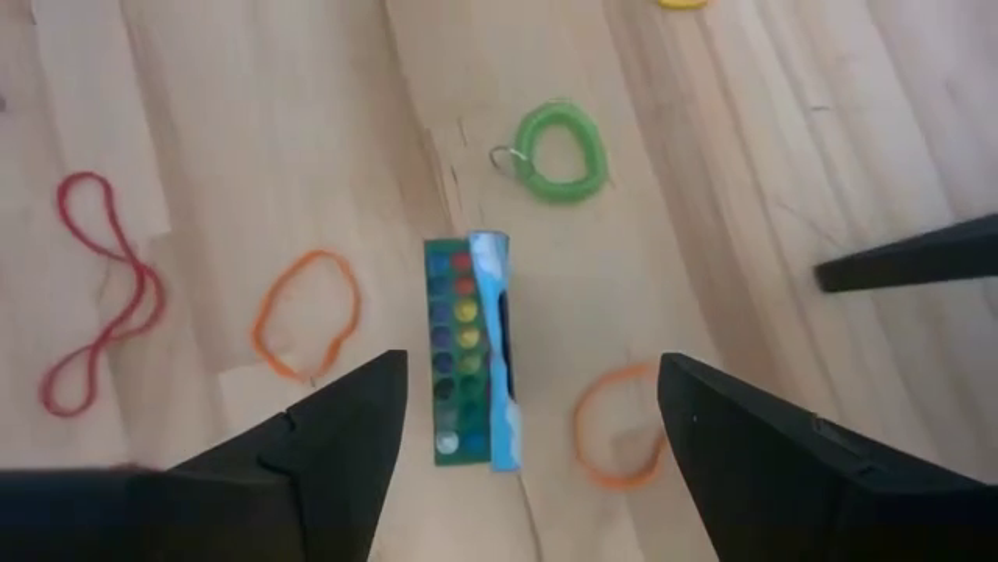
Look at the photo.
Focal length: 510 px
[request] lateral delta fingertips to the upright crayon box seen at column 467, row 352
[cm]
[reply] That's 1.9 cm left.
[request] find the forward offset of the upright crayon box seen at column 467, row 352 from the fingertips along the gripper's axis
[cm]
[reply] About 4.3 cm, forward only.
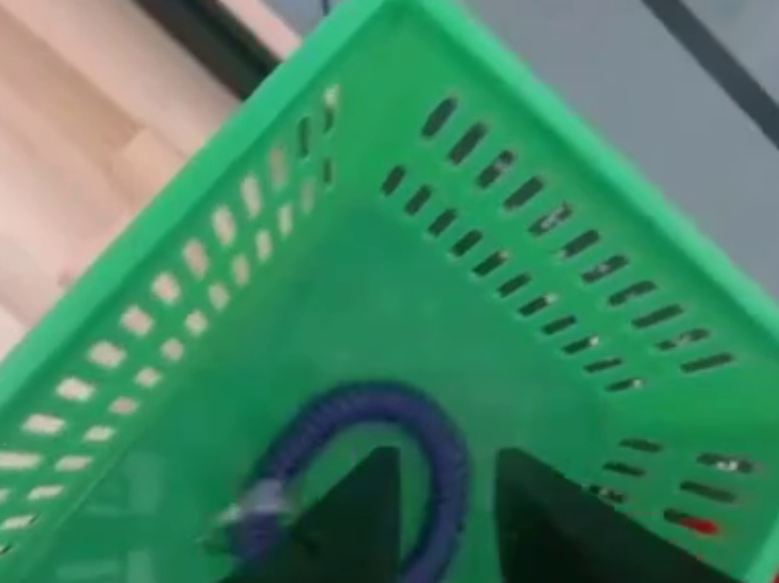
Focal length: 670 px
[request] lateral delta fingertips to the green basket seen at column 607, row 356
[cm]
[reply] That's 3.8 cm right.
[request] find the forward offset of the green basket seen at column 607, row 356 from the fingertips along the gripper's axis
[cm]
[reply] About 4.6 cm, forward only.
